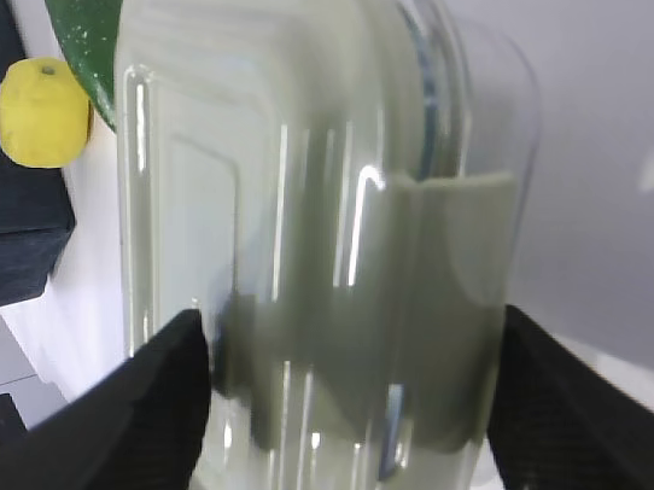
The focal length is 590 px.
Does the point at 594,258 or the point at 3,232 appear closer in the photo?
the point at 594,258

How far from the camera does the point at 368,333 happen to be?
0.281 feet

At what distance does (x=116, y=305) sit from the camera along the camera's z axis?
370mm

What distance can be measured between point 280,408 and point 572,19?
9.0 cm

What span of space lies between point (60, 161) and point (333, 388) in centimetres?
31.0

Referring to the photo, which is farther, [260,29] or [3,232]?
[3,232]

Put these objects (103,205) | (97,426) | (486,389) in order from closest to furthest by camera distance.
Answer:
(97,426) → (486,389) → (103,205)

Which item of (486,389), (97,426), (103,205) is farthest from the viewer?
(103,205)

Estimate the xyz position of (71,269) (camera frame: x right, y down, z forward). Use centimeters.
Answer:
(-18.4, 1.8, 43.8)

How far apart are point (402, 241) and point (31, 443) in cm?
5.2

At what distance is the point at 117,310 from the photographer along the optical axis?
1.214ft

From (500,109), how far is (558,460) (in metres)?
0.073

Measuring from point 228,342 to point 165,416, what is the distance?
0.021m

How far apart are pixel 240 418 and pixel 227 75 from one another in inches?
2.50

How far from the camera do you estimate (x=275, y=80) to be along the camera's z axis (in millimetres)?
86

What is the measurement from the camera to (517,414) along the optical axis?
0.100 meters

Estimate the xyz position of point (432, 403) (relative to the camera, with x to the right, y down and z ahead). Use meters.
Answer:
(0.016, 0.025, 0.092)

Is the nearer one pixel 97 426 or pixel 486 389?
pixel 97 426

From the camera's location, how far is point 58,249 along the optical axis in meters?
0.429

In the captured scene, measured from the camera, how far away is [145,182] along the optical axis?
137 mm

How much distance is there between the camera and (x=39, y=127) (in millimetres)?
324

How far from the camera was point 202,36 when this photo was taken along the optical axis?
0.103 m

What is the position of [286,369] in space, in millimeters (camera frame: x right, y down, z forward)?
(-6, 20, 97)
